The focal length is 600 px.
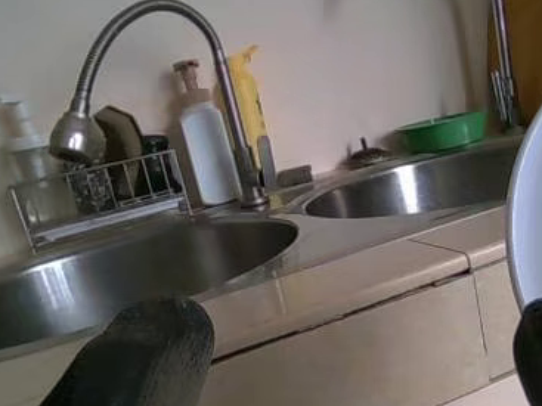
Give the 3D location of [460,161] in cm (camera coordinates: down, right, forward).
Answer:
(-5.9, 27.1, 84.8)

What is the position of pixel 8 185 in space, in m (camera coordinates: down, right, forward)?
(-0.021, -0.334, 0.806)

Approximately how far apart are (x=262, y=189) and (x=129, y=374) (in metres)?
0.700

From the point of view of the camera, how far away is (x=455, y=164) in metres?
0.850

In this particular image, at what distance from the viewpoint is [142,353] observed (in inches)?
3.07

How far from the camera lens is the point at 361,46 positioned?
93.3 cm

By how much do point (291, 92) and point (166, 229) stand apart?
0.292 metres

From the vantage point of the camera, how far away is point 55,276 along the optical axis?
0.718 metres

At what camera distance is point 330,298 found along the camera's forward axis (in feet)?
1.018

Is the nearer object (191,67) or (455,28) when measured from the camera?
(191,67)

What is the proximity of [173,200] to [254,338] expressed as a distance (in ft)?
1.717

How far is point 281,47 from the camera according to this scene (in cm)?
89.8

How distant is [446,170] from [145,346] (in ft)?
2.691

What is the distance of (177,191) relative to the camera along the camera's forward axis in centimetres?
80.7

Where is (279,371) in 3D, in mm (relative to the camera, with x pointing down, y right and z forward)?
(84, 4, 296)

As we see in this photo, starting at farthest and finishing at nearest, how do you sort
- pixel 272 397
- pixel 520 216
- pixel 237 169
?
1. pixel 237 169
2. pixel 272 397
3. pixel 520 216

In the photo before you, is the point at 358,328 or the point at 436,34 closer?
the point at 358,328

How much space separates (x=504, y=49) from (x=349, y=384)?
757 mm

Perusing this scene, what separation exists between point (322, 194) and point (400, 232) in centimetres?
35.2

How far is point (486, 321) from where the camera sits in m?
0.329

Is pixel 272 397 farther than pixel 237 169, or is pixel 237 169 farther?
pixel 237 169

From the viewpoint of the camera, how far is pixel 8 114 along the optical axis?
0.761 meters

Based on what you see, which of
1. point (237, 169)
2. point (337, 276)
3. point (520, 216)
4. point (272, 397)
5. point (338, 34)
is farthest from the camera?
point (338, 34)
